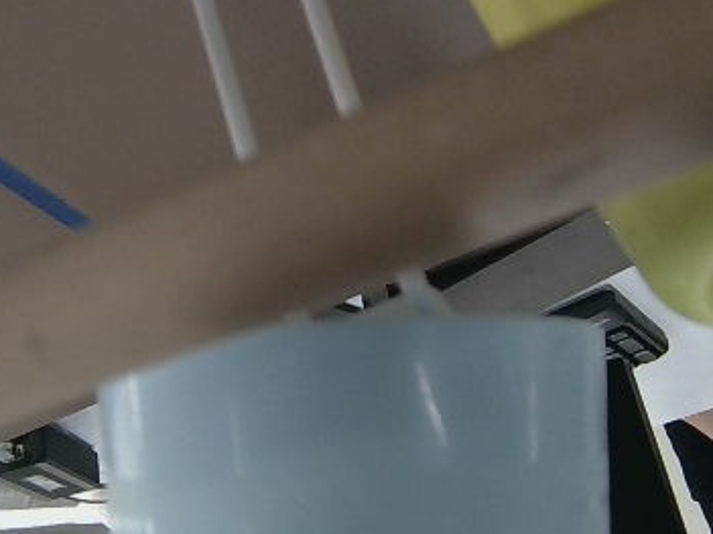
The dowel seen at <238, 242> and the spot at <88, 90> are 242 mm apart.
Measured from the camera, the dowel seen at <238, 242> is 70 mm away.
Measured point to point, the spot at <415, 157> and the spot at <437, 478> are 34 mm apart.
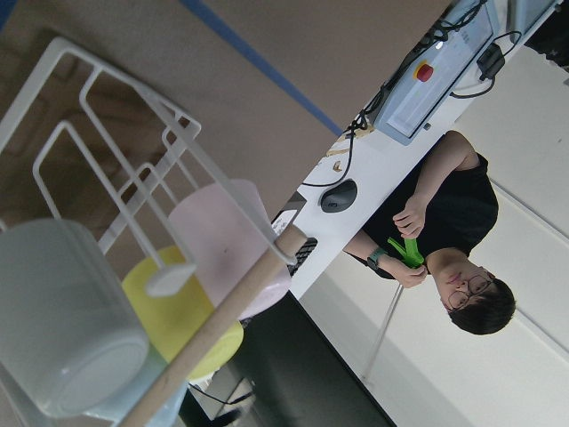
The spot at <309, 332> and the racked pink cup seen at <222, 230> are 415 mm apart.
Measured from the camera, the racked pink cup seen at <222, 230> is 278 mm away.
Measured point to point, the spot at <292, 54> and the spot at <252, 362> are 538 mm apart.
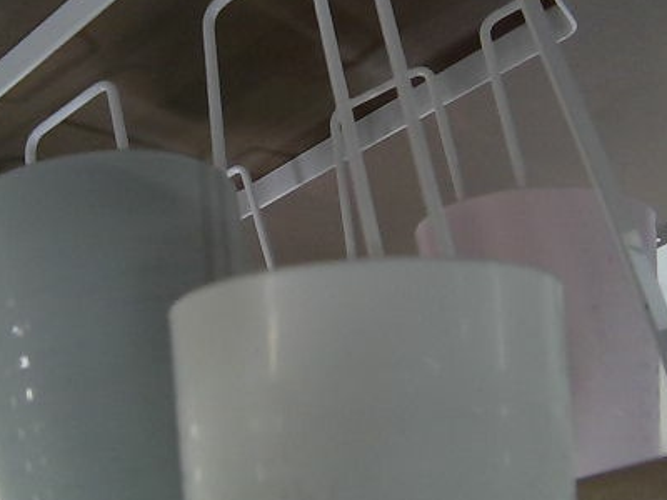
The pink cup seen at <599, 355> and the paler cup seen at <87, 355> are 134 mm apart.
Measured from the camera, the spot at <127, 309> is 158 mm away.
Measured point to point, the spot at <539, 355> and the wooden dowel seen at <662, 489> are 59 mm apart.
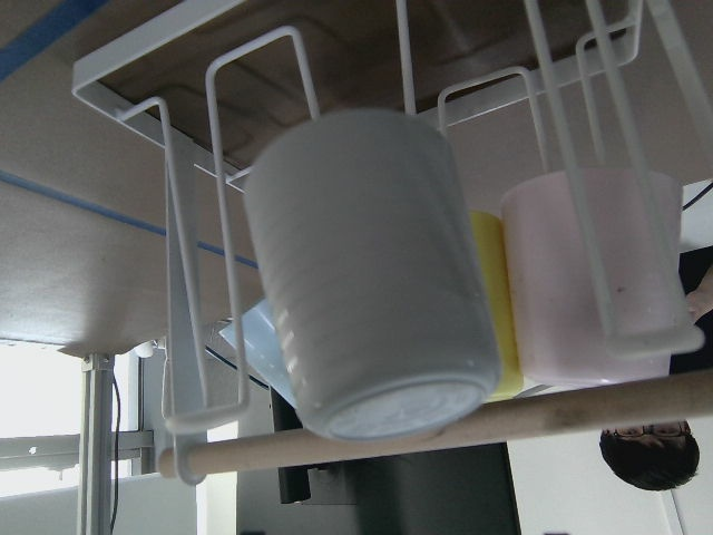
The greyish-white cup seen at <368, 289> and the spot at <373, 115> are 43 mm apart.
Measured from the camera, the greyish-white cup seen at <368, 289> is 118 mm away.
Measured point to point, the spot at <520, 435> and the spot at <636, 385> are 39 mm apart.
